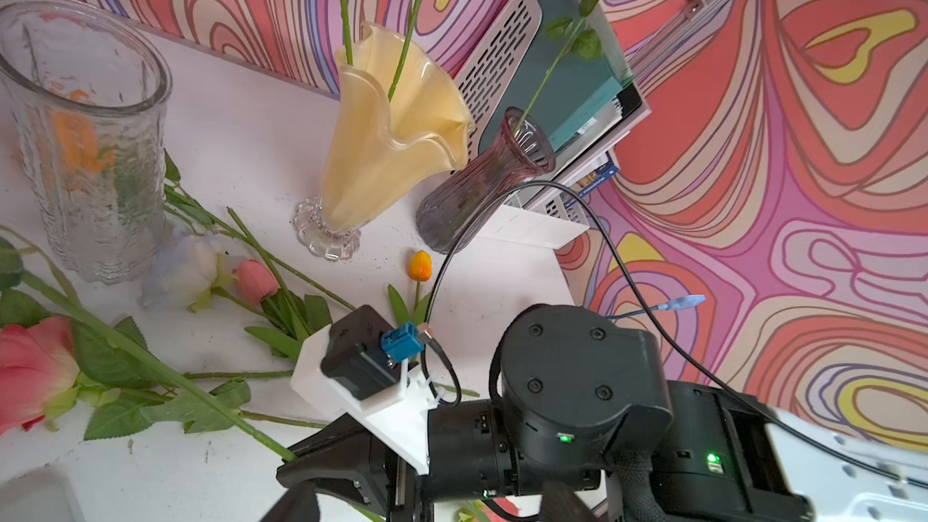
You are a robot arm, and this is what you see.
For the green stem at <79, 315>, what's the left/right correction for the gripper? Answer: left by 0.265m
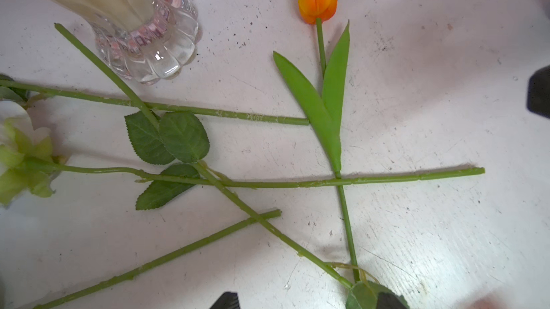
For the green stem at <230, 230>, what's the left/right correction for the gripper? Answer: left by 0.063m
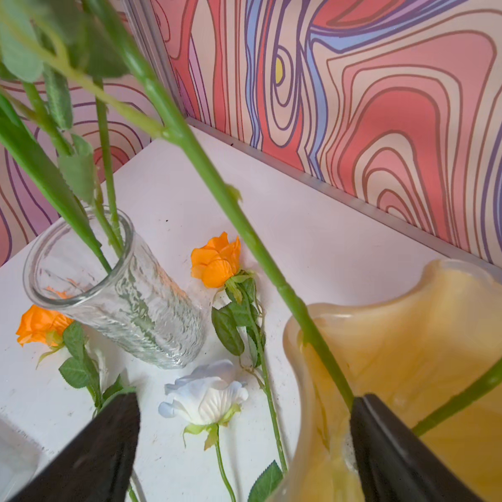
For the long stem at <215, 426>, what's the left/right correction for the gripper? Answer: left by 0.038m
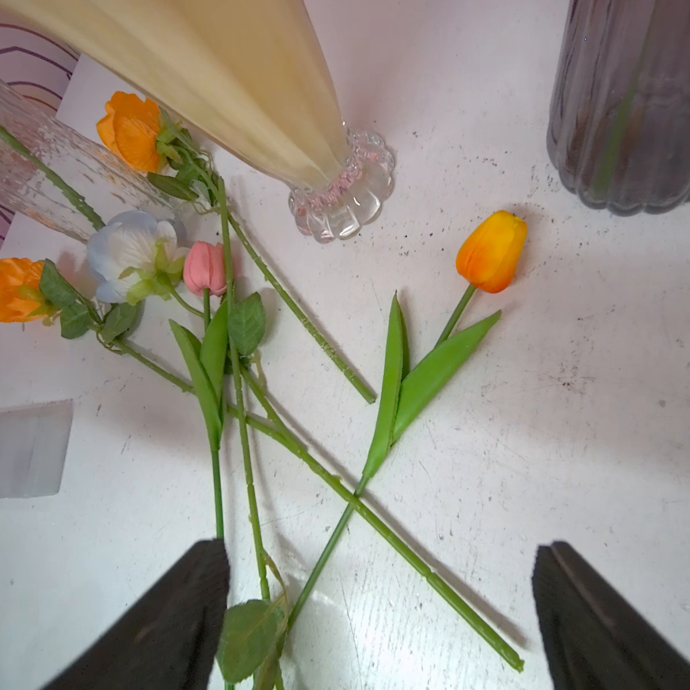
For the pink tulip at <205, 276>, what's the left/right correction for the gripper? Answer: left by 0.152m
